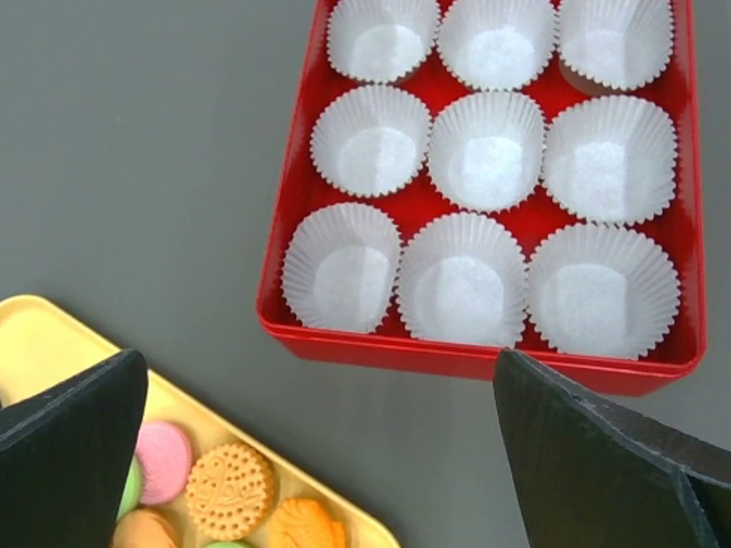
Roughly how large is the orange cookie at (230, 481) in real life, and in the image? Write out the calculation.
True size ≈ 4.7 cm
Opposite edges: (230, 444), (230, 539)
Size in the image = 539 − 444 = 95 px
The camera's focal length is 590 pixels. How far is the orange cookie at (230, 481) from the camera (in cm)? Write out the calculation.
Depth = focal length × true size / size in the image = 590 × 4.7 / 95 = 29.2 cm
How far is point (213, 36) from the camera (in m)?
0.43
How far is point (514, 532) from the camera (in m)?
0.28
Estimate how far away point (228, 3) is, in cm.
43.5
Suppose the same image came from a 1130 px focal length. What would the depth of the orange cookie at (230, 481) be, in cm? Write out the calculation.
Depth = focal length × true size / size in the image = 1130 × 4.7 / 95 = 55.9 cm
